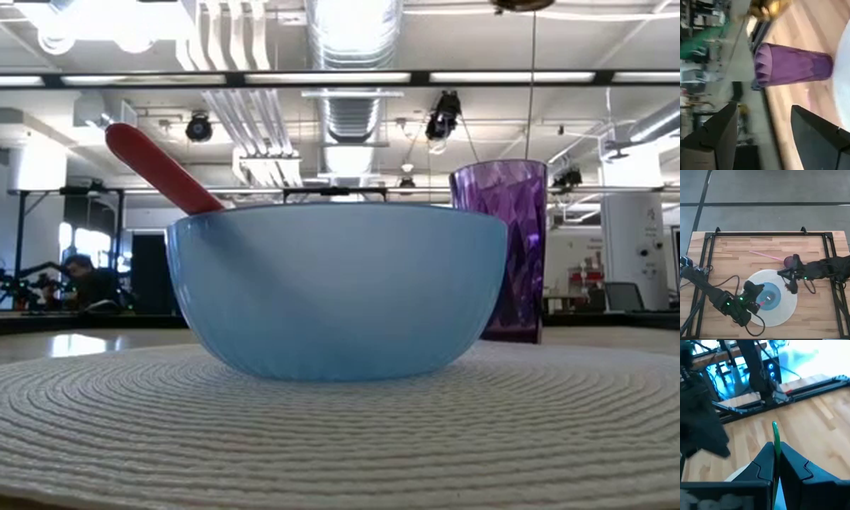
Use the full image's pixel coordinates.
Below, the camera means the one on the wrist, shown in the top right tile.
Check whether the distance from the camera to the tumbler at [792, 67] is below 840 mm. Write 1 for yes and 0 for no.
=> 1
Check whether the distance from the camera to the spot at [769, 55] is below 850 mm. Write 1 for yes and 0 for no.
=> 1
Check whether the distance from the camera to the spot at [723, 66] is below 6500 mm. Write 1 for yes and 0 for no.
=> 1
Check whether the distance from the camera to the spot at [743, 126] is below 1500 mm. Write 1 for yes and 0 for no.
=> 0
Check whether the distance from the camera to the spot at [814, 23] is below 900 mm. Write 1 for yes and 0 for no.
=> 1
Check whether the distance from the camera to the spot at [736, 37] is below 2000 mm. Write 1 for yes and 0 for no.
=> 0
